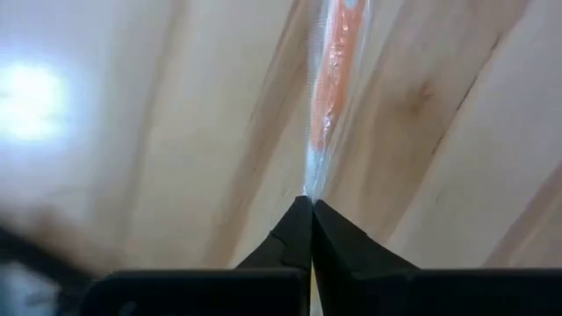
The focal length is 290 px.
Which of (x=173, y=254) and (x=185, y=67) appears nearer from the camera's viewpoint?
(x=185, y=67)

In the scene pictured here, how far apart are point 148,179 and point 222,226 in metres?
0.051

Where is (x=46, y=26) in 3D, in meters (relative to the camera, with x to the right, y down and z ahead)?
(-0.129, -0.073, 0.154)

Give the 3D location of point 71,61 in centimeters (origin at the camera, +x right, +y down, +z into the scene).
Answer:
(-11.7, -5.5, 15.6)

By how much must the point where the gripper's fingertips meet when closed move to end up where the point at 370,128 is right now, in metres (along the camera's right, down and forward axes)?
(0.029, -0.034, 0.020)

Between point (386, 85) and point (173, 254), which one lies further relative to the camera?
point (173, 254)

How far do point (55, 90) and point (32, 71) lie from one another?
0.018 m

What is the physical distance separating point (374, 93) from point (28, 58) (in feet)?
0.630

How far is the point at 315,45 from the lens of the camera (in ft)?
0.412

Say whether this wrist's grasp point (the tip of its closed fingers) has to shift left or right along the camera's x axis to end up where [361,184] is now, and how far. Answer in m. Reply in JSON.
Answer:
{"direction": "right", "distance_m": 0.027}

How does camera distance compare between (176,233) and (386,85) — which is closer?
(386,85)

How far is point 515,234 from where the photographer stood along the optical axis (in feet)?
0.416

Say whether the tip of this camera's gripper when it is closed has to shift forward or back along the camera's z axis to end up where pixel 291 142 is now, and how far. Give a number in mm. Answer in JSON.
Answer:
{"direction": "forward", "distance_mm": 30}

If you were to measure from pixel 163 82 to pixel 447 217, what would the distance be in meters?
0.154

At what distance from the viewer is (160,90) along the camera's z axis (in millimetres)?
148

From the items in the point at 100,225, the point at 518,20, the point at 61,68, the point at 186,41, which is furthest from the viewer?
the point at 100,225

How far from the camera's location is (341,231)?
77mm

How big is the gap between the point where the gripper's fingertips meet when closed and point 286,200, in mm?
39

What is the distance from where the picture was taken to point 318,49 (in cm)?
12.6

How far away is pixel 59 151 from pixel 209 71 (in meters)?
0.114

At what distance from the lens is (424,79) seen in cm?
11.9

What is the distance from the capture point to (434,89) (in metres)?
0.120

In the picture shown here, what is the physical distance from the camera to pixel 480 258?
13.3 centimetres

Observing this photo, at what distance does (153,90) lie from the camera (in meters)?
0.149

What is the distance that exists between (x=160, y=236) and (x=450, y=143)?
0.165 metres

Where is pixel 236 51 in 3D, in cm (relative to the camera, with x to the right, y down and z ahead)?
(-2.2, -5.2, 13.4)

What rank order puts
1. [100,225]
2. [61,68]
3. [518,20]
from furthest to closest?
[100,225] → [61,68] → [518,20]
